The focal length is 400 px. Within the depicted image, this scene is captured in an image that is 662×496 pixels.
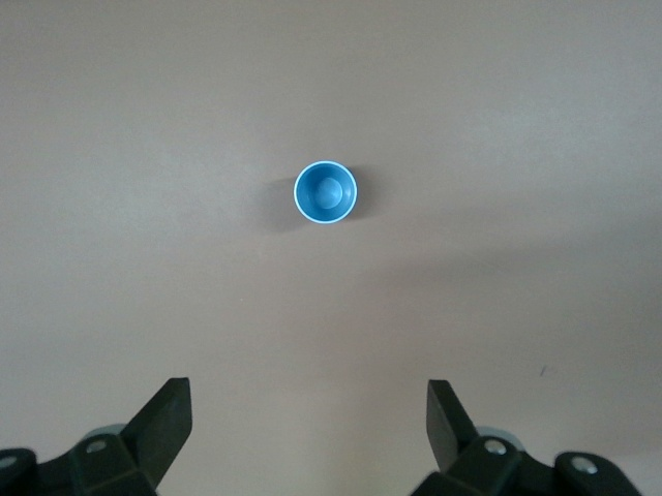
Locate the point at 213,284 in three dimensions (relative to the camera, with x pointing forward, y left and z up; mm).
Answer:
(621, 187, -50)

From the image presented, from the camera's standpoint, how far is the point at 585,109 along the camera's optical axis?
1.941 feet

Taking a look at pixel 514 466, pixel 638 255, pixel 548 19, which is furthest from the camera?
pixel 638 255

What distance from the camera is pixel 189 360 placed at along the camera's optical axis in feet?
2.09

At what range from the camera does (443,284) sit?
0.62m

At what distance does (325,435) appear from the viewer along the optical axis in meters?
0.66

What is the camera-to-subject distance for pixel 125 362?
63.6 cm

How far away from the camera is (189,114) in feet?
1.92

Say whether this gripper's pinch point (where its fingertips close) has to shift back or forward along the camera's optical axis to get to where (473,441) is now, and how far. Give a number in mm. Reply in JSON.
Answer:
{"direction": "back", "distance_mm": 52}

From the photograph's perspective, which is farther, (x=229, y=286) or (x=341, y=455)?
(x=341, y=455)

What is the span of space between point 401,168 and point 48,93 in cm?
53.0

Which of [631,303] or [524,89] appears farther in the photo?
[631,303]

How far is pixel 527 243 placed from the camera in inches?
24.32

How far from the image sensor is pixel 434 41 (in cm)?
57.7

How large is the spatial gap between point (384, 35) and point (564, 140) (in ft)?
1.02

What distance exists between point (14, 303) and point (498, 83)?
811mm

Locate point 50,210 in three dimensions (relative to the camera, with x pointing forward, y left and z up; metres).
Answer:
(0.603, 0.431, 0.064)

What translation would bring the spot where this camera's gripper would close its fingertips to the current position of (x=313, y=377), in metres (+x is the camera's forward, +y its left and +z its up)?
(0.479, 0.022, -0.139)

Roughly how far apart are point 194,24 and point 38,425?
2.221ft

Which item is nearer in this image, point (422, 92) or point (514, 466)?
point (514, 466)

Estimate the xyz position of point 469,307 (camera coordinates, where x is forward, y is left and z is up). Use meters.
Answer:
(0.631, -0.212, -0.087)

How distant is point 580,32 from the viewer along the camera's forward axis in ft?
1.89

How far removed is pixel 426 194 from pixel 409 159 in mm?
59

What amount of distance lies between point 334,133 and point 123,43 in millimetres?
329

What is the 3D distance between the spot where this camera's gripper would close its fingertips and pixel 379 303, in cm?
47.1

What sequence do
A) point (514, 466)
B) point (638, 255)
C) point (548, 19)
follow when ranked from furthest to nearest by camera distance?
1. point (638, 255)
2. point (548, 19)
3. point (514, 466)

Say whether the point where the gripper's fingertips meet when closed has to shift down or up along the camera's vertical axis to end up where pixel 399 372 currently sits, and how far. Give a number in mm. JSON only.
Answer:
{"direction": "down", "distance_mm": 131}
